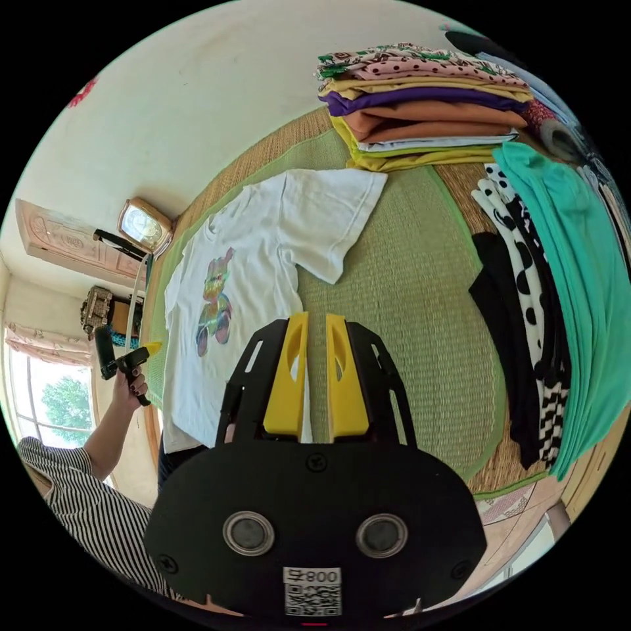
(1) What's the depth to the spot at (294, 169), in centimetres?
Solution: About 32 centimeters.
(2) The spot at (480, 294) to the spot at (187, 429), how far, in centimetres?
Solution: About 64 centimeters.
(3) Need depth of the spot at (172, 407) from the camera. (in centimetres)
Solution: About 41 centimeters.
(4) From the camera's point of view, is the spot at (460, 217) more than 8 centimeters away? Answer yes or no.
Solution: Yes.
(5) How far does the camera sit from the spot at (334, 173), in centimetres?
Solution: About 27 centimeters.
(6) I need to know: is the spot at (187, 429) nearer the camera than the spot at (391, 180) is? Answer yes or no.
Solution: No.
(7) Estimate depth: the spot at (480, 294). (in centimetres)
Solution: About 15 centimeters.
